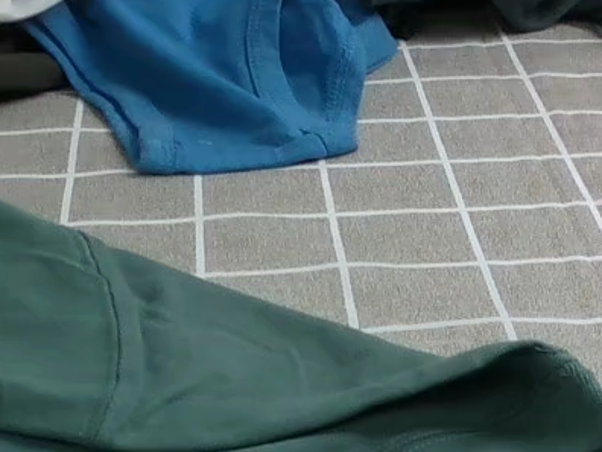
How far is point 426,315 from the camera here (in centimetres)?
44.6

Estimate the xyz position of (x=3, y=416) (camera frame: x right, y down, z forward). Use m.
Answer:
(-0.085, 0.054, 0.394)

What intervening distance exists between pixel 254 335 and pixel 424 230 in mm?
91

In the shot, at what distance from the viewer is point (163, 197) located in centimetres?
51.8

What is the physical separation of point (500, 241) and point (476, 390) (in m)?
0.112

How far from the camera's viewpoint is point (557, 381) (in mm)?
374

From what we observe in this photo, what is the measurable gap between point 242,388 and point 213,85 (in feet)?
0.580

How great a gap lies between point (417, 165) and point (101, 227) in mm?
127

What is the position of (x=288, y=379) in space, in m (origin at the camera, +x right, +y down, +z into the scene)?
(-0.004, 0.046, 0.413)

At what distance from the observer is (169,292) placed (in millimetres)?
453

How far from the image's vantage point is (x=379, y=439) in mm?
387

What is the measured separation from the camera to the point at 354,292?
18.11 inches

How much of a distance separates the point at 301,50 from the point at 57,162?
111 millimetres

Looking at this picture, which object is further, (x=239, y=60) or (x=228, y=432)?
(x=239, y=60)

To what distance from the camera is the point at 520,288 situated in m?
0.461

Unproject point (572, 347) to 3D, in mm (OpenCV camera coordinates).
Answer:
(86, 38, 432)

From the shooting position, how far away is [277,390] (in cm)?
40.9

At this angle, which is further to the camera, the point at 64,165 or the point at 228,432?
the point at 64,165

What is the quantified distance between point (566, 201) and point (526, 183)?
20 millimetres

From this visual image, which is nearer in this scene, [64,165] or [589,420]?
[589,420]

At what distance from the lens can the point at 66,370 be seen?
41.4 centimetres
